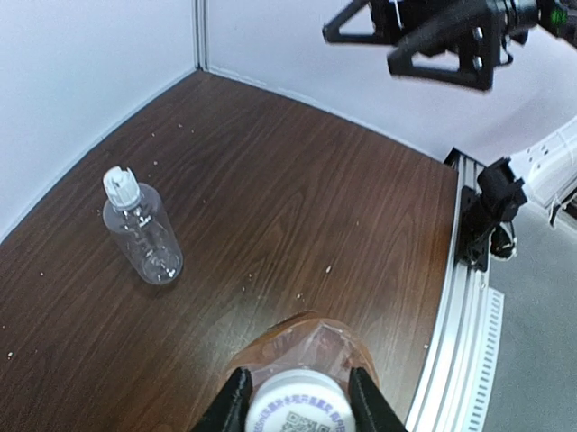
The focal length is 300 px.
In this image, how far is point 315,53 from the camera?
61.3 cm

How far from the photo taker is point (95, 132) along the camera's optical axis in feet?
1.72

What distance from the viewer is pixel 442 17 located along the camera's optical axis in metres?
0.14

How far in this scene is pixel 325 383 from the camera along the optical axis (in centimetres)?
7.5

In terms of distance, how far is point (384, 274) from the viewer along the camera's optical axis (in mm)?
444

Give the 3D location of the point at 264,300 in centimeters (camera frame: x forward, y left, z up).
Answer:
(39.8, 4.3, -10.1)

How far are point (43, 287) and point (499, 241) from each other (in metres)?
0.80

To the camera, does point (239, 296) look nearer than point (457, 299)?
Yes

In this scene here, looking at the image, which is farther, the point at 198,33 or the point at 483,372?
the point at 198,33

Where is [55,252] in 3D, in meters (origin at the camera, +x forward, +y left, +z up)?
(0.379, 0.386, -0.044)

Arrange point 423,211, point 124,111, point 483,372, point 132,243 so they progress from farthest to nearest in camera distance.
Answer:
1. point 124,111
2. point 423,211
3. point 483,372
4. point 132,243

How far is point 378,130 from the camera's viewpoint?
68.6 cm

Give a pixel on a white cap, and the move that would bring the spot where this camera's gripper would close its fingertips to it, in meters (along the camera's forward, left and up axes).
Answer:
(298,407), offset (-0.023, 0.001, 0.005)

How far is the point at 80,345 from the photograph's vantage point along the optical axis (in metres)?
0.32

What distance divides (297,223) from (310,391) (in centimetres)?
40.6

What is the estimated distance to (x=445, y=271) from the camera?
0.46 metres

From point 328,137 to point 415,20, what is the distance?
40.0cm

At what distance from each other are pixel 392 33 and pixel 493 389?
1.615 ft
